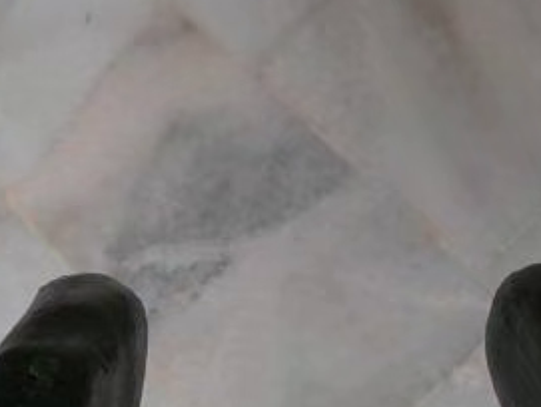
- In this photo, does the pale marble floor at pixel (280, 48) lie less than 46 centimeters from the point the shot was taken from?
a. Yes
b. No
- b
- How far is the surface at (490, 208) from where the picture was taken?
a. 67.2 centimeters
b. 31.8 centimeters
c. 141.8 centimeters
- a
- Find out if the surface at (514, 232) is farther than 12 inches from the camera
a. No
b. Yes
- b
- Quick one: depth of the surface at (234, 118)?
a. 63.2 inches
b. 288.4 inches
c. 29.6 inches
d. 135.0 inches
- c
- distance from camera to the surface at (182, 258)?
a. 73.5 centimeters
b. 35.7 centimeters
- a
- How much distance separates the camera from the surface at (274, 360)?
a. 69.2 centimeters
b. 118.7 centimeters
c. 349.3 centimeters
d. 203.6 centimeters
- a
